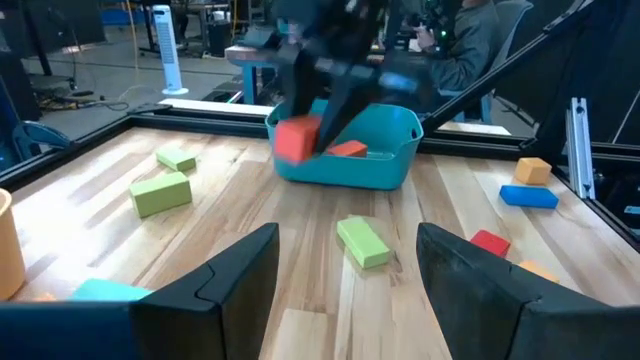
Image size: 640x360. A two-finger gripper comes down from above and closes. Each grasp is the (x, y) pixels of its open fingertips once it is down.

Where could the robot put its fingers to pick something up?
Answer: [[334, 252], [378, 229]]

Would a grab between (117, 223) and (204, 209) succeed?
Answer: No

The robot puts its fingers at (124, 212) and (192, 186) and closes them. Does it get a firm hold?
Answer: Yes

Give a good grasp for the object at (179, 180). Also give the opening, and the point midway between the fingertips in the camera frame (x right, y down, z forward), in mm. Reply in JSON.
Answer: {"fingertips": [[123, 210], [198, 191]], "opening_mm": 82, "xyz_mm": [-187, 21, 379]}

